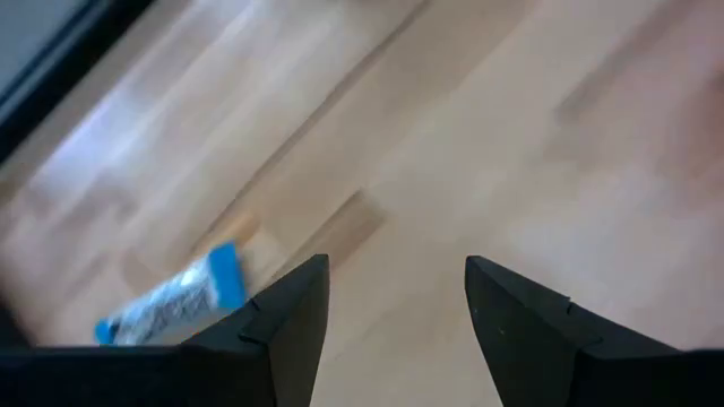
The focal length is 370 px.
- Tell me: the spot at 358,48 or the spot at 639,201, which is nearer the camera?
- the spot at 639,201
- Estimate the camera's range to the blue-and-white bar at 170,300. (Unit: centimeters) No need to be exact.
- 20 cm
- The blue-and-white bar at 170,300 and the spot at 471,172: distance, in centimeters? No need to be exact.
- 17 cm
